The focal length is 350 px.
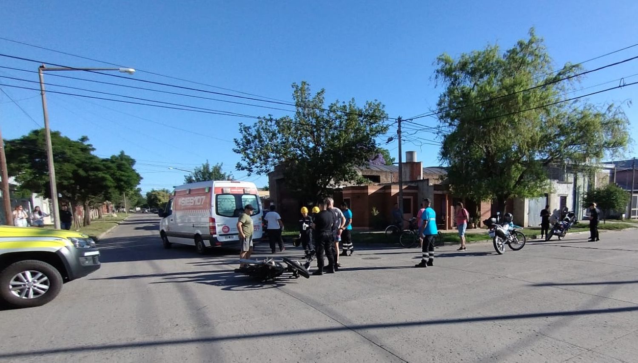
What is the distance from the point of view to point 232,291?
6.60m

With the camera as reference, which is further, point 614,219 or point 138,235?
point 614,219

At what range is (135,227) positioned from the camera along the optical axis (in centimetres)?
3170

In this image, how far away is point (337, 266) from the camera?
8562 millimetres

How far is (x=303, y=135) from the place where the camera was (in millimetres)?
18016

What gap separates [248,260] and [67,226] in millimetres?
14801

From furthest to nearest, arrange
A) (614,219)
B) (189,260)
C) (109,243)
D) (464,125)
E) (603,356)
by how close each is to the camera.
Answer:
(614,219)
(109,243)
(464,125)
(189,260)
(603,356)

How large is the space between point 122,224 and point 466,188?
36.9m

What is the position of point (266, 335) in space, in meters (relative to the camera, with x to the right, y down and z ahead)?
(-0.67, 1.94, 4.37)

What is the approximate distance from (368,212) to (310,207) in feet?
15.0

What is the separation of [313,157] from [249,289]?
37.6 ft

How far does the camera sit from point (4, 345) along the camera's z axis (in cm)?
421

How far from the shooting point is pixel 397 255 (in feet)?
37.2

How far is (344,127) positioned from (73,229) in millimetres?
22145

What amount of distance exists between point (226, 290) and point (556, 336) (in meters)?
5.28

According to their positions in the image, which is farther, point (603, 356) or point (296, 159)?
point (296, 159)

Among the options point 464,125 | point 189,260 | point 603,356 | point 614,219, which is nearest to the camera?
point 603,356

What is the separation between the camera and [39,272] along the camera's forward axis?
571cm

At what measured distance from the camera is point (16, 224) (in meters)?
15.0

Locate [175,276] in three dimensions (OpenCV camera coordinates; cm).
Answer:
(-338, 224, 816)

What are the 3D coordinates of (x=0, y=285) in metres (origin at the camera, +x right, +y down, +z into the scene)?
(-4.96, 1.62, 5.42)

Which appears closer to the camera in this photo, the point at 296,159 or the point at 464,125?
the point at 464,125

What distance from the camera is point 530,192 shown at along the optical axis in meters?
15.7
